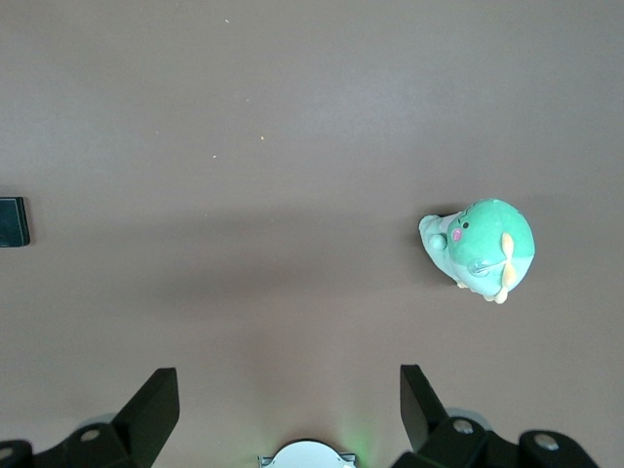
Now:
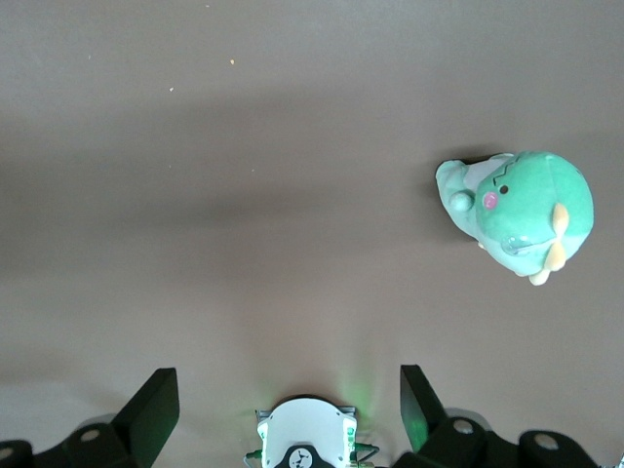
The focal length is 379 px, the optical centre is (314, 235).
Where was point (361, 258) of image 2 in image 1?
[359, 299]
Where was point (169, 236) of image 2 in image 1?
[197, 275]
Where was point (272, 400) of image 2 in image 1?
[274, 446]
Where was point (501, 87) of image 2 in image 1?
[464, 160]
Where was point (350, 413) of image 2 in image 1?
[350, 462]
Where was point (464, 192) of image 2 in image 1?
[439, 234]
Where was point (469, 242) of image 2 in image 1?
[450, 285]
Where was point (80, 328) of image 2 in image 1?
[104, 362]
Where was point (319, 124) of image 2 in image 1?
[326, 185]
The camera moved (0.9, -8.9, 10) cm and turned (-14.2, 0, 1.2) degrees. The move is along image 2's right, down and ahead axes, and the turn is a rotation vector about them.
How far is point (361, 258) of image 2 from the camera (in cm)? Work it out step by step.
In image 1: (359, 299)
Lens distortion: small
Corrected for the turn = (359, 299) rotated by (14.2, 0, -1.2) degrees = (359, 203)
Parallax in y = 203 - 258 = -55 px
Pixels from centre = 203 - 235 = -32 px
Depth = (focal length · move down - pixels from centre · move ahead) / parallax = (379 · (-8.9) - (-32) · 10) / (-55) = (-3373.1 - (-320)) / (-55) = -3053.1 / (-55) = 55.5 cm
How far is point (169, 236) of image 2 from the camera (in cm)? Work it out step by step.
In image 1: (197, 275)
Lens distortion: small
Corrected for the turn = (197, 275) rotated by (14.2, 0, -1.2) degrees = (196, 183)
Parallax in y = 183 - 236 = -53 px
Pixels from centre = 183 - 235 = -52 px
Depth = (focal length · move down - pixels from centre · move ahead) / parallax = (379 · (-8.9) - (-52) · 10) / (-53) = (-3373.1 - (-520)) / (-53) = -2853.1 / (-53) = 53.8 cm
